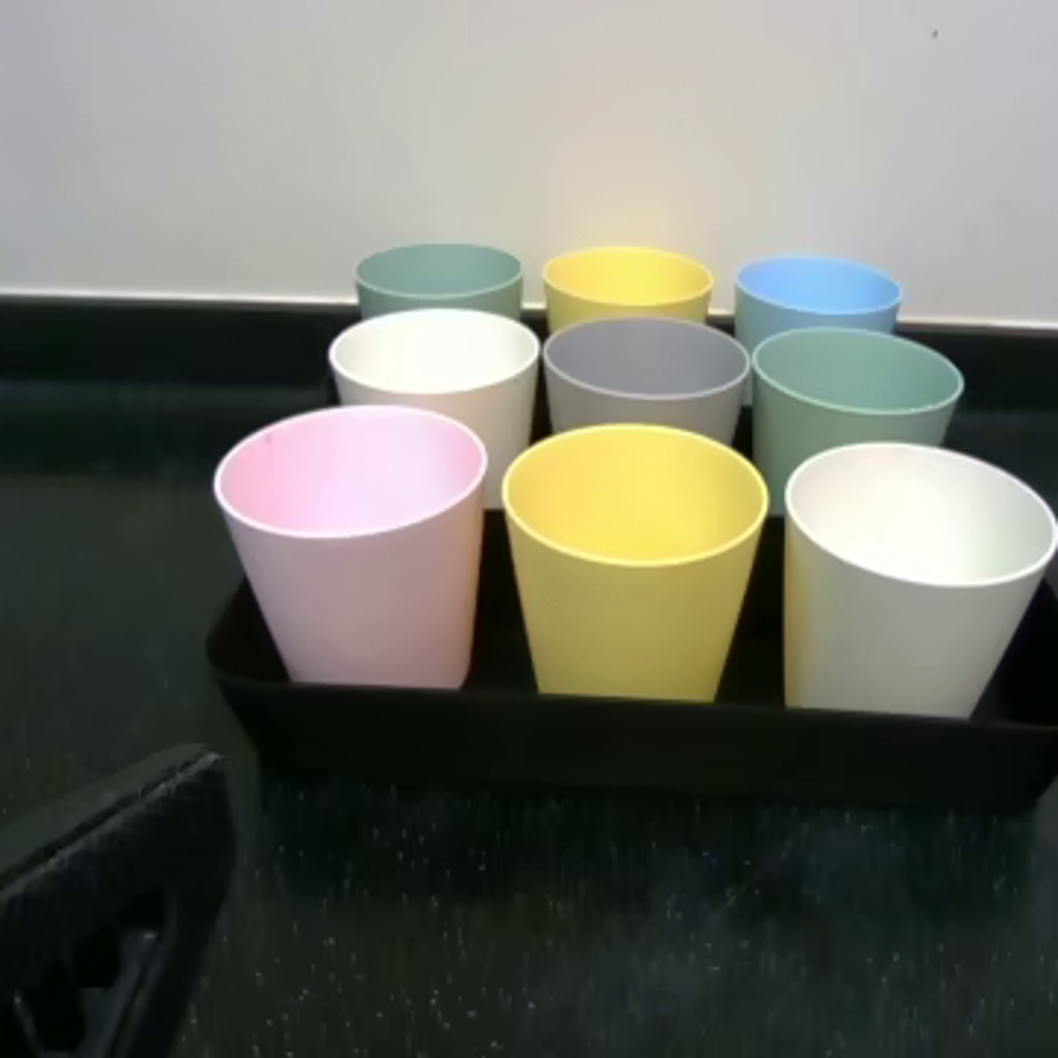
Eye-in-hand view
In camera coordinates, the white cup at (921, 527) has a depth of 12 inches.
